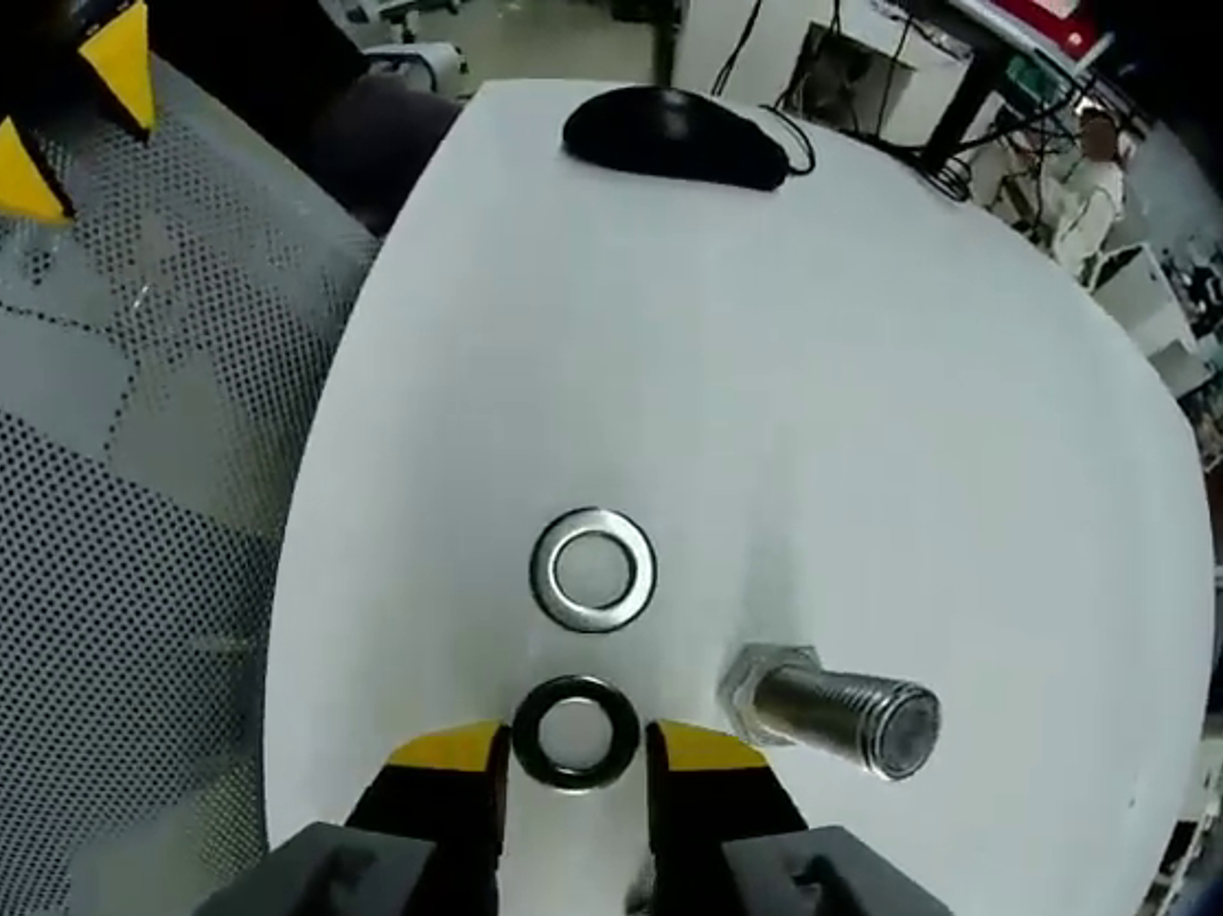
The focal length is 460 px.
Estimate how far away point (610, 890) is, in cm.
11.1
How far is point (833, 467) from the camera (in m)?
0.138
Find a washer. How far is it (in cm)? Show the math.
Location: (579, 524)
Endpoints: (531, 570), (654, 570)
Size in the image = 654 - 531 = 123 px
True size ≈ 3.5 cm
Depth = focal length × true size / size in the image = 460 × 3.5 / 123 = 13.1 cm
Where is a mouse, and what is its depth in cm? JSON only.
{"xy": [643, 130], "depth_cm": 14.9}
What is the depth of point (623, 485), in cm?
13.8
